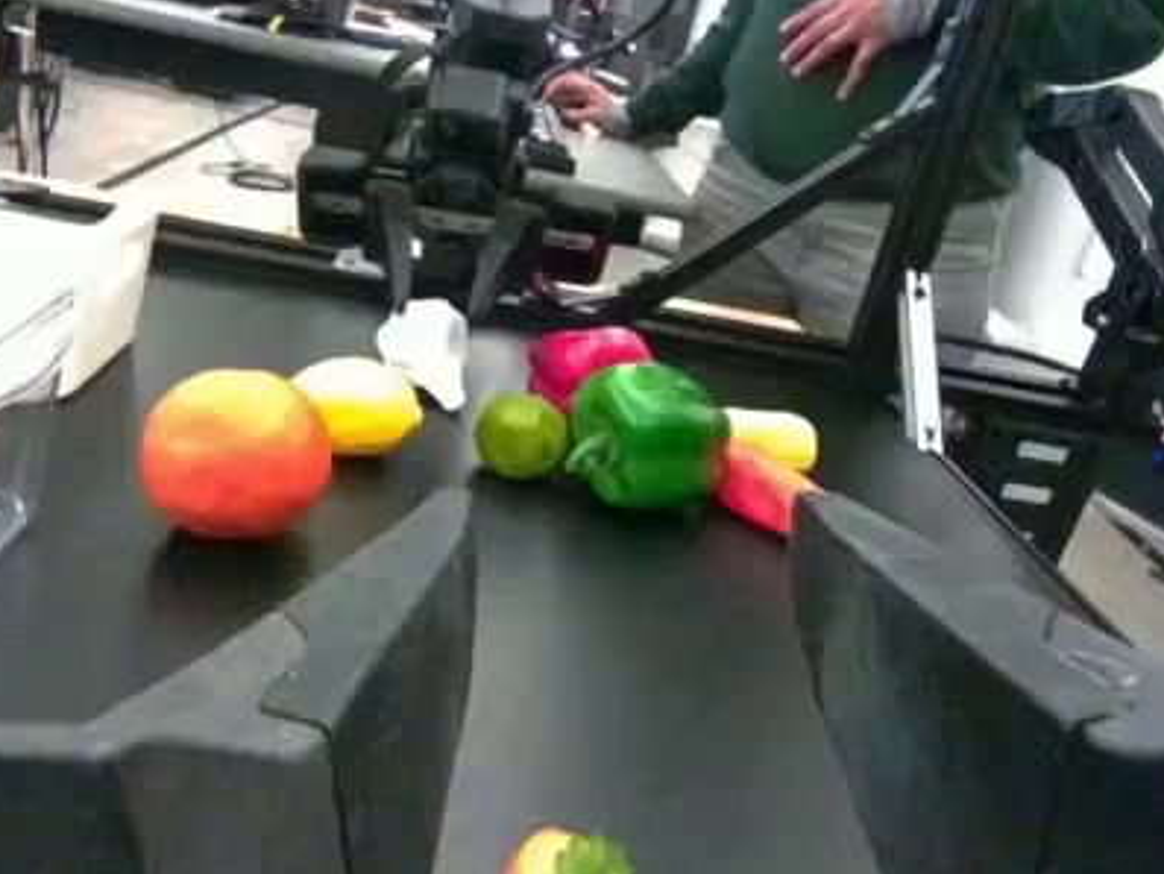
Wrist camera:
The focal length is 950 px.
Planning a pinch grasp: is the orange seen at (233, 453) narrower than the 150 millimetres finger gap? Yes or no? yes
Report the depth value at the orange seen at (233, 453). Looks like 370 millimetres.
